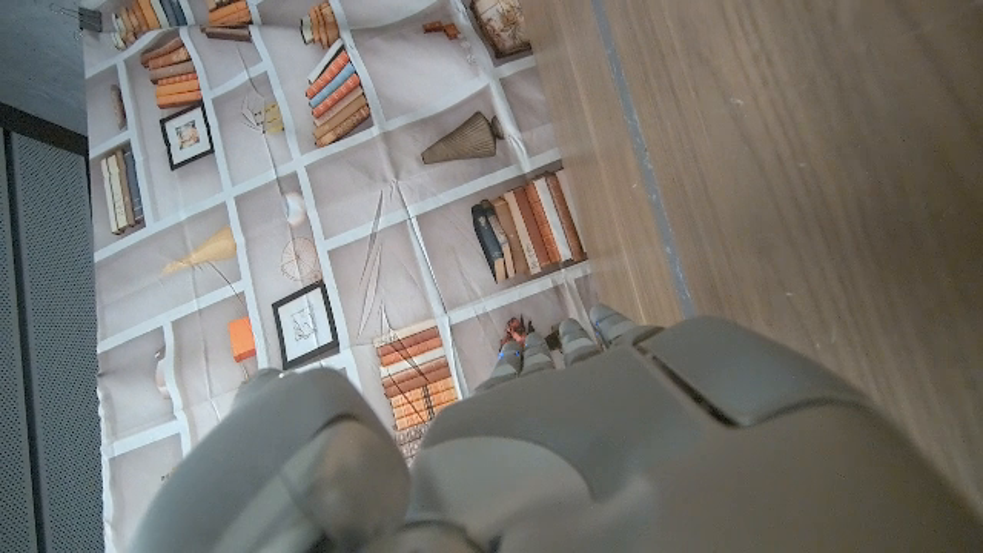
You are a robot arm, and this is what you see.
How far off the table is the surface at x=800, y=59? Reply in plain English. Its height is 0 millimeters.
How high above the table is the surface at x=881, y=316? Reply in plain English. Its height is 0 millimeters.
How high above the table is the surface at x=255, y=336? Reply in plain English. It's 541 millimeters up.
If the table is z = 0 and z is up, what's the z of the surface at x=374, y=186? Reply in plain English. It's 301 millimeters up.
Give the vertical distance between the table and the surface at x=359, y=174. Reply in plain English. Its height is 323 millimeters.
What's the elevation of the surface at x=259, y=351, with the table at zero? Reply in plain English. Its height is 536 millimeters.
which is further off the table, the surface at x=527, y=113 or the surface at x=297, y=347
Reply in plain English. The surface at x=297, y=347 is higher.
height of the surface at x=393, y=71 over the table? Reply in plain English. It's 230 millimeters up.
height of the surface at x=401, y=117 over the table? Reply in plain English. Its height is 234 millimeters.
